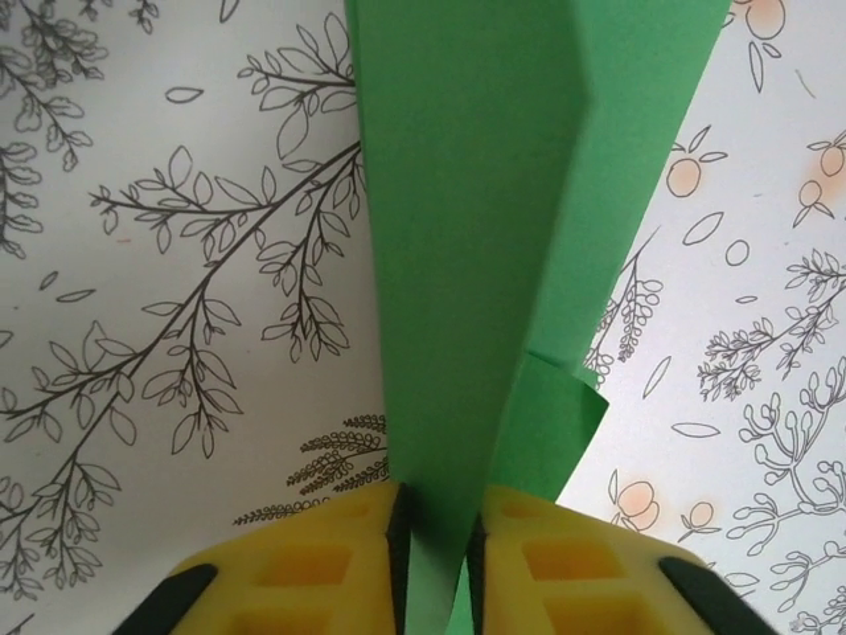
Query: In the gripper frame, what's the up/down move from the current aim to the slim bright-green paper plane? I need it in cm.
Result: Up by 2.9 cm
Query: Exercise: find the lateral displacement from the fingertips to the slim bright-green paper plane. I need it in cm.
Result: Right by 0.7 cm
